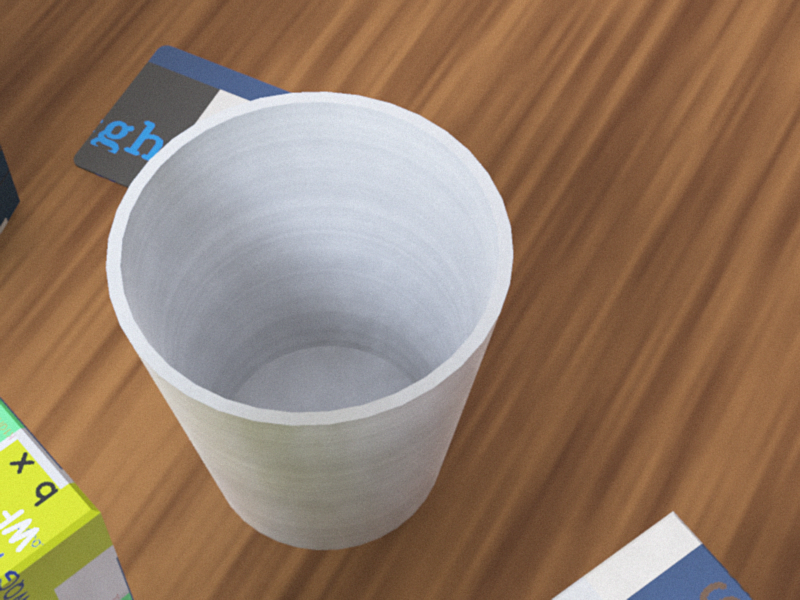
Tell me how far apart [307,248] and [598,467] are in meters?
0.097

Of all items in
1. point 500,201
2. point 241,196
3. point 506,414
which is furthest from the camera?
point 506,414

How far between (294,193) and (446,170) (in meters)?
0.044

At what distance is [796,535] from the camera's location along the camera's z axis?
15.74 inches

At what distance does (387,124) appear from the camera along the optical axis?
1.185 ft

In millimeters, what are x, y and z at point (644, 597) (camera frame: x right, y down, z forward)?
(52, 63, 328)

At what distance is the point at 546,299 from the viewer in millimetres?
440

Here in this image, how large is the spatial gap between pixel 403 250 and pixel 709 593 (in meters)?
0.116

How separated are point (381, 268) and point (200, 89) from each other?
11.7 cm

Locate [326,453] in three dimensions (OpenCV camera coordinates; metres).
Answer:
(-0.016, 0.033, 0.330)

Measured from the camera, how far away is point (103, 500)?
1.331 ft

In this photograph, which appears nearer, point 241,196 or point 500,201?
point 500,201

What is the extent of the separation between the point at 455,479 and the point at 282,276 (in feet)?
0.231

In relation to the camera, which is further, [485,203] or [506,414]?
[506,414]

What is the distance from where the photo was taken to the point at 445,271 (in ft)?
1.242

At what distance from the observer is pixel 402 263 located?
15.44 inches

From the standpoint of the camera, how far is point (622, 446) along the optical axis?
41.4cm

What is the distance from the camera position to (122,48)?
0.493m

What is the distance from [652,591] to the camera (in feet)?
1.079

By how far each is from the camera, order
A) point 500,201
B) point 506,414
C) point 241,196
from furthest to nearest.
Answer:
point 506,414 > point 241,196 > point 500,201

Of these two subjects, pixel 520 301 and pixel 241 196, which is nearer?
pixel 241 196

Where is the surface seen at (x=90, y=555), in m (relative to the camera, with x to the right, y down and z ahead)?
(-0.041, 0.033, 0.202)

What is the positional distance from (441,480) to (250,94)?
14.5 centimetres
